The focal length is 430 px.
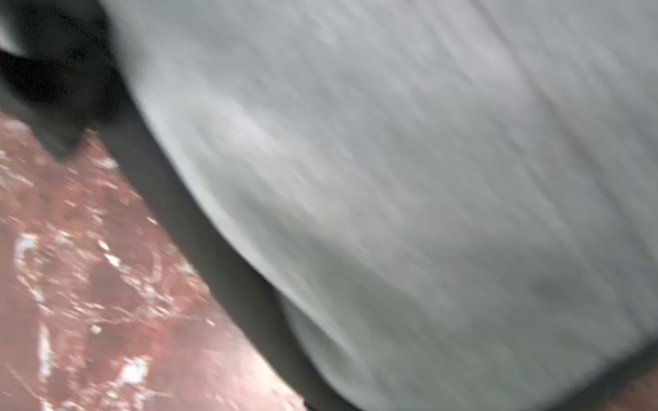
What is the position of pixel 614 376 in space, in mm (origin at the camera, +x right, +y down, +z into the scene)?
(72, 40, 104)

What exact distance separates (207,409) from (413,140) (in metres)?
0.115

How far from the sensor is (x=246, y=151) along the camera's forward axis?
10.7 centimetres

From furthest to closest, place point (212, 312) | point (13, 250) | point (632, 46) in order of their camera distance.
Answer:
1. point (13, 250)
2. point (212, 312)
3. point (632, 46)

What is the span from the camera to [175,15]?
0.355 ft

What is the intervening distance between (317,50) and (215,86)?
0.026 metres

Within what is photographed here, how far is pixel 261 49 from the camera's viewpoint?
0.345 feet

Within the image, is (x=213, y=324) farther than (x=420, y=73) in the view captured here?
Yes

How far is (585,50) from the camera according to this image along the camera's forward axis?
0.309 ft

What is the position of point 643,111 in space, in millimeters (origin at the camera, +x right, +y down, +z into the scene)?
(69, -19, 94)

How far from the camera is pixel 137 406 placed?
0.161 meters

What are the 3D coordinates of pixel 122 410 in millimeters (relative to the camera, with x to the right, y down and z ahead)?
(-80, 74, 164)

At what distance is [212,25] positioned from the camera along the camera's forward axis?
107 mm

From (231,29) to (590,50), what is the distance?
0.081m

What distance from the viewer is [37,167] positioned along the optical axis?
0.539 ft

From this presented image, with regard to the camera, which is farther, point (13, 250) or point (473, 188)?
point (13, 250)

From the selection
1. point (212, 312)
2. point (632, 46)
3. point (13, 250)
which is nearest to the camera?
point (632, 46)

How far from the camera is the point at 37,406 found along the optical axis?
180mm

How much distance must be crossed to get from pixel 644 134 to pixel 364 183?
63mm

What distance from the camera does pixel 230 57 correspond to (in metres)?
0.106

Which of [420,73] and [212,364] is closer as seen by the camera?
[420,73]

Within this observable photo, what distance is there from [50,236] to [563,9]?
7.08 inches

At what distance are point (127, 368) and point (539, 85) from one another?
6.34 inches
